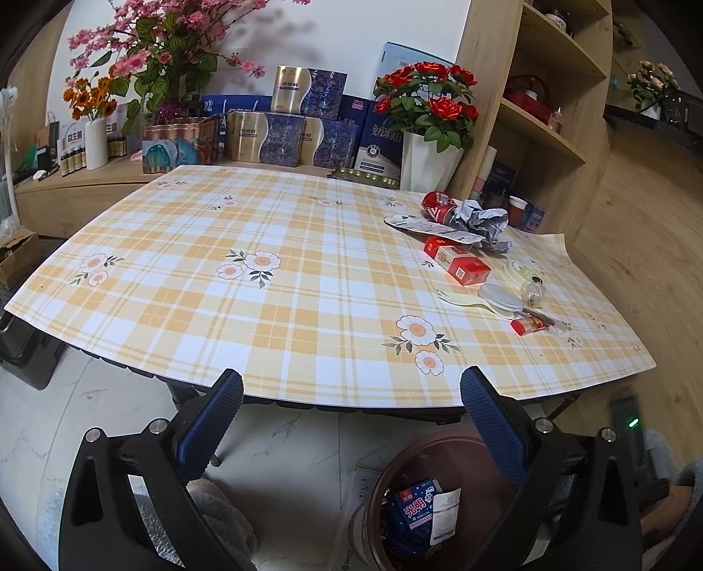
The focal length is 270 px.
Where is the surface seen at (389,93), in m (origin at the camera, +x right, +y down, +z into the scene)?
(0.108, -0.542, 0.589)

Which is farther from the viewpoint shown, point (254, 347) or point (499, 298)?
point (499, 298)

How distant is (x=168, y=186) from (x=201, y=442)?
51.9 cm

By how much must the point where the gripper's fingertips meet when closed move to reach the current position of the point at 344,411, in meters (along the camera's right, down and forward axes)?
(-0.003, 0.048, 0.044)

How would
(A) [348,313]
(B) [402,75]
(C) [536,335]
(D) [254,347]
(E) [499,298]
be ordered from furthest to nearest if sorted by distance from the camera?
(B) [402,75] > (E) [499,298] > (C) [536,335] > (A) [348,313] > (D) [254,347]

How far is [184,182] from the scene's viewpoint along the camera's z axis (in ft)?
1.408

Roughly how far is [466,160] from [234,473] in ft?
3.265

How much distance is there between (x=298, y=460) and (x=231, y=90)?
1217mm

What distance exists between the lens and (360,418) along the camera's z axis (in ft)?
2.213

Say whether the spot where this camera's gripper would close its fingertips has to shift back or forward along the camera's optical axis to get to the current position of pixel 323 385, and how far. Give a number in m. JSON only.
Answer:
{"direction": "forward", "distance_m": 0.048}

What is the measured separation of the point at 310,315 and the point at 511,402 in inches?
7.08

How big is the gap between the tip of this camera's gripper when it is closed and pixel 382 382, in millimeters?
73

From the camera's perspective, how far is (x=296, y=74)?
1.959ft

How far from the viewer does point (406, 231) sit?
436 millimetres

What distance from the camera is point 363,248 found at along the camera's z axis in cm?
35.1

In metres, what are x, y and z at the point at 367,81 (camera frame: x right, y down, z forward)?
(0.063, -0.756, 0.750)

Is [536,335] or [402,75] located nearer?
[536,335]

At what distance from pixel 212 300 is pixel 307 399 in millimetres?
123

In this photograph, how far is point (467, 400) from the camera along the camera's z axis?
0.324ft

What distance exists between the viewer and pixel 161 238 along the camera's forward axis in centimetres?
27.0

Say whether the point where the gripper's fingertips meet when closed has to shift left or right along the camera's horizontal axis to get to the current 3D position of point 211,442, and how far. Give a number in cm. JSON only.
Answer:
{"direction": "left", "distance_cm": 4.6}

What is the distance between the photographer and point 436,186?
2.245 feet

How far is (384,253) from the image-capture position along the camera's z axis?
0.355 metres

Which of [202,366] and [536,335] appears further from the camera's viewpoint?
[536,335]

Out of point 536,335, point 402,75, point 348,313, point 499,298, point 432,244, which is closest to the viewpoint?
point 348,313

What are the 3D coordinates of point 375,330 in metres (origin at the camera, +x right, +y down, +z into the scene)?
(0.022, 0.034, 0.234)

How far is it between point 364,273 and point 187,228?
0.237 m
